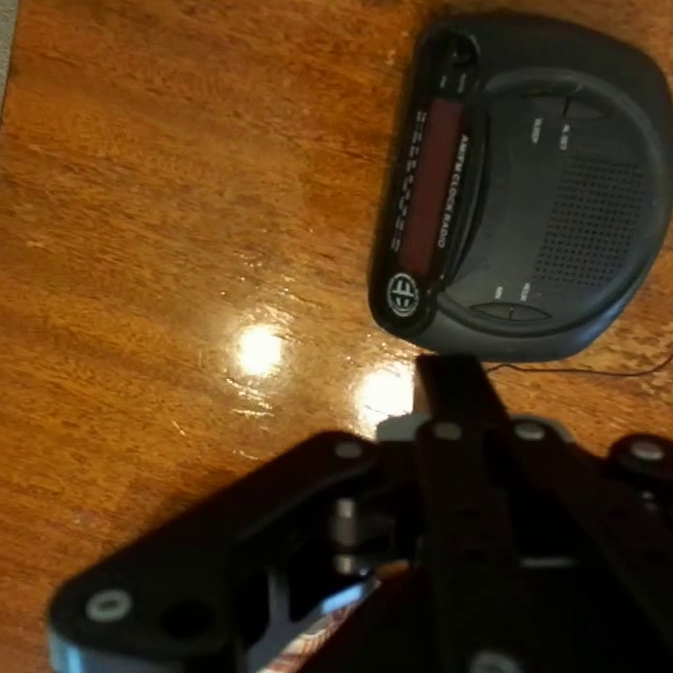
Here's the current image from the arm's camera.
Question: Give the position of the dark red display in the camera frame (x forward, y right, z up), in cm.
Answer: (28.6, 4.7, 6.1)

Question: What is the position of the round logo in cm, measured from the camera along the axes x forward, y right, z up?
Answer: (30.5, 3.8, 1.7)

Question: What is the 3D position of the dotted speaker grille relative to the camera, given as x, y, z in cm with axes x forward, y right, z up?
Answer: (26.8, 10.8, 4.7)

